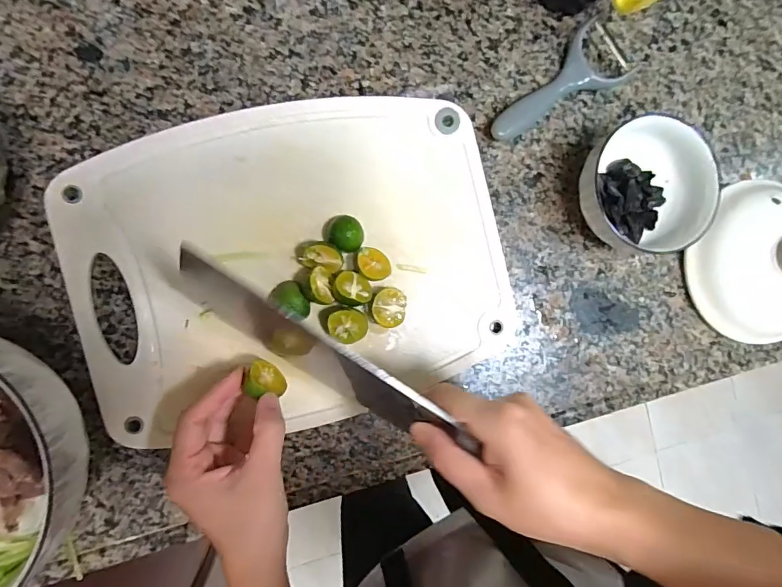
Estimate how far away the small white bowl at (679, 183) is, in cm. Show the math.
Opposite edges: (578, 183), (720, 183)
Real size ≈ 12.4 cm
Size in pixels = 720 - 578 = 142 px
Focal length ≈ 440 px
Depth = focal length × real size / size in pixels = 440 × 12.4 / 142 = 38.4 cm
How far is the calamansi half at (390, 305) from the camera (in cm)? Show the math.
Opposite edges: (388, 287), (388, 328)
Real size ≈ 3.4 cm
Size in pixels = 328 - 287 = 41 px
Depth = focal length × real size / size in pixels = 440 × 3.4 / 41 = 36.5 cm
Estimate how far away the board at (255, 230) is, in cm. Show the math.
Opposite edges: (73, 318), (494, 212)
Real size ≈ 35.6 cm
Size in pixels = √((494 - 73)² + (318 - 212)²) = 434 px
Depth = focal length × real size / size in pixels = 440 × 35.6 / 434 = 36.1 cm
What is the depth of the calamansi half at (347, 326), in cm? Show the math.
Opposite edges: (327, 326), (368, 326)
Real size ≈ 3.4 cm
Size in pixels = 368 - 327 = 41 px
Depth = focal length × real size / size in pixels = 440 × 3.4 / 41 = 36.5 cm
